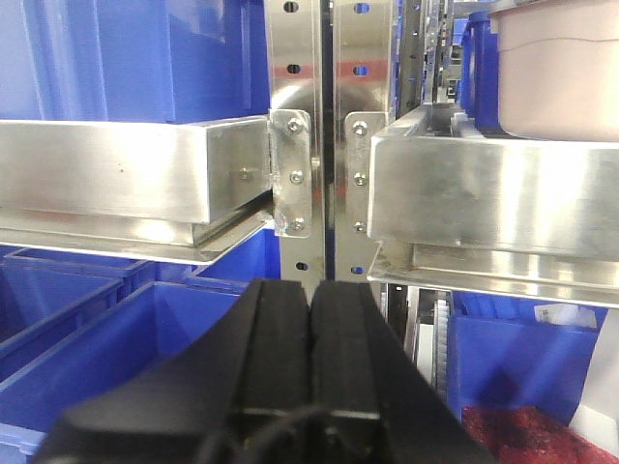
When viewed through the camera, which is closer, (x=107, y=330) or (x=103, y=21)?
(x=103, y=21)

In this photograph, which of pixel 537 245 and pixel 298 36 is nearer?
pixel 537 245

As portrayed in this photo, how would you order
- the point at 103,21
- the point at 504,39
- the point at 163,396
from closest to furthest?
the point at 163,396 → the point at 103,21 → the point at 504,39

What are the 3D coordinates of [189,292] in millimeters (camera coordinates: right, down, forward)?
(-198, 148, 872)

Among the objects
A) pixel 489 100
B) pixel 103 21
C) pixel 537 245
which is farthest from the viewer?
pixel 489 100

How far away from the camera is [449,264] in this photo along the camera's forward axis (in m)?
0.339

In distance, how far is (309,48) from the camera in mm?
411

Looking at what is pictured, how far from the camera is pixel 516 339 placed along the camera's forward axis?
87.8 cm

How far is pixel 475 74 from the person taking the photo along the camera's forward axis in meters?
0.769

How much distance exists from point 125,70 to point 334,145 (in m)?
0.200

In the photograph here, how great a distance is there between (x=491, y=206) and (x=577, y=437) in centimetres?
76.2

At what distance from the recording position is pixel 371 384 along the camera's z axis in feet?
0.257

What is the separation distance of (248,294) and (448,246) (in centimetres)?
25.9

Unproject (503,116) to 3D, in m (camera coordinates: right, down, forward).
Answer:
(0.232, -0.107, 0.547)

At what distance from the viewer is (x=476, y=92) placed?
2.500 ft

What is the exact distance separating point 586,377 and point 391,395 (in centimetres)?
98.1

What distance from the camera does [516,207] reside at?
29.3 cm

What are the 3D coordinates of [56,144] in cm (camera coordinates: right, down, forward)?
(-17.8, -4.9, 35.7)

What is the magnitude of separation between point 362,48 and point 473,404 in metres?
0.782

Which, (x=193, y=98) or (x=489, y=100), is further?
(x=489, y=100)

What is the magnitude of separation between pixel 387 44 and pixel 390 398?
1.200ft

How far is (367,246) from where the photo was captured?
46.3 cm

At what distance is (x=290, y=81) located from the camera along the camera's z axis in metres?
0.427
